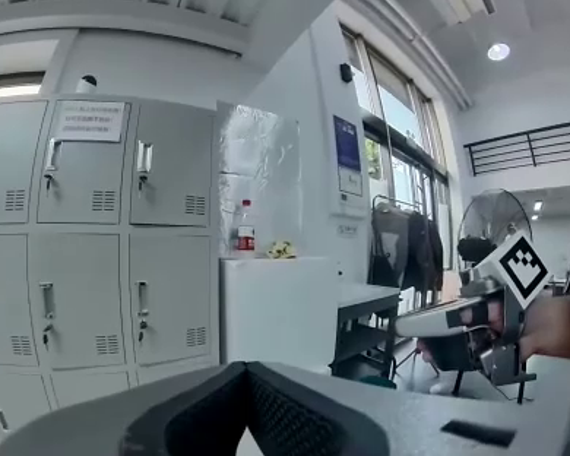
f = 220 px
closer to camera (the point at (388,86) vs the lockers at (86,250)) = lockers at (86,250)
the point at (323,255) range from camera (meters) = 1.65
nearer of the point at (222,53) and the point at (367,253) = point at (222,53)
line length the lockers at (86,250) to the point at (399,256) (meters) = 2.11
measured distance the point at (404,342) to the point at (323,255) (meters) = 1.66
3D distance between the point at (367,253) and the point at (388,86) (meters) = 3.19
